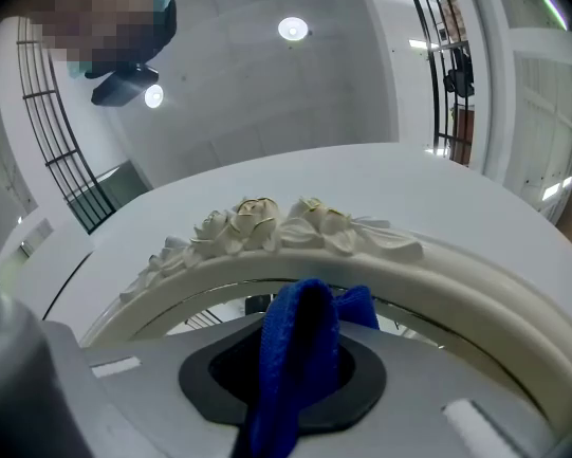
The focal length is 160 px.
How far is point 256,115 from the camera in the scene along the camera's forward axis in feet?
9.946

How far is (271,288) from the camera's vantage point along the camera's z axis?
155 millimetres

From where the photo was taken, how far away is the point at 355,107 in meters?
2.910

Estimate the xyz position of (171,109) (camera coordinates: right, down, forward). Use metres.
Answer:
(-2.543, -2.687, 2.644)

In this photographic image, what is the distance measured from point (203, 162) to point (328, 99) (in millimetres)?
3219

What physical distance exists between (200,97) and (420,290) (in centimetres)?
427.2

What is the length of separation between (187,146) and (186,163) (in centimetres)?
43.2

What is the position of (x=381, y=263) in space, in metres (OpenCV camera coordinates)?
(0.062, 0.022, 0.094)

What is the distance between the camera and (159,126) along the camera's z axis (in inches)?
109.95

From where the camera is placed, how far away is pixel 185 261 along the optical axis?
150mm

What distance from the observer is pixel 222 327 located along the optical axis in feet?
0.262

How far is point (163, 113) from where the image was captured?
8.713ft

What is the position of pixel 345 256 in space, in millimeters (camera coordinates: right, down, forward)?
(42, 19, 109)

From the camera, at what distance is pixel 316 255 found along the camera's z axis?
0.390 ft

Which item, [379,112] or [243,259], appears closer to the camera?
[243,259]

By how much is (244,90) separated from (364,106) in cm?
259.2

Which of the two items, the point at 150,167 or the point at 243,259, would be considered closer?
the point at 243,259

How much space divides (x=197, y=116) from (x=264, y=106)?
1521 millimetres

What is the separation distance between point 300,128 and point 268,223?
3.841 metres

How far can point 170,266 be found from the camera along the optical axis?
5.87 inches

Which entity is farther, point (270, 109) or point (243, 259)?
point (270, 109)

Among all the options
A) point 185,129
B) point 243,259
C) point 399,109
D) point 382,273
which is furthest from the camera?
point 185,129

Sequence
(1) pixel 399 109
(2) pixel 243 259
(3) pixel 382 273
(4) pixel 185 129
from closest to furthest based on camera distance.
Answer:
(3) pixel 382 273 < (2) pixel 243 259 < (1) pixel 399 109 < (4) pixel 185 129
